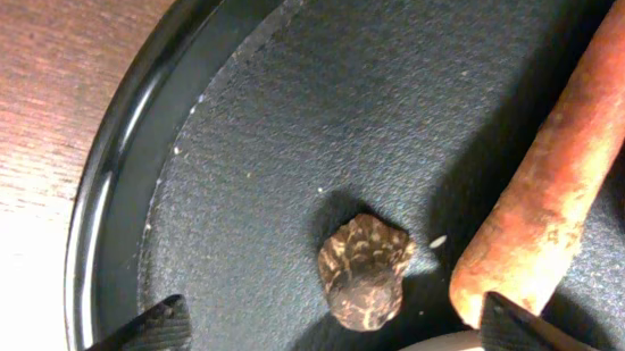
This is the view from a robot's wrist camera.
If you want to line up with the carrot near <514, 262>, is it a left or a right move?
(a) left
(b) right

b

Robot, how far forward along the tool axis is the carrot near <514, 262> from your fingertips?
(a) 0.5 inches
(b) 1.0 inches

b

